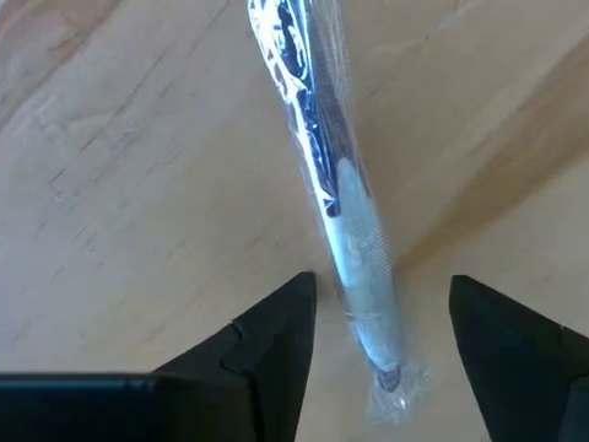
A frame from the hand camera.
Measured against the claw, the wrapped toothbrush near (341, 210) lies left.
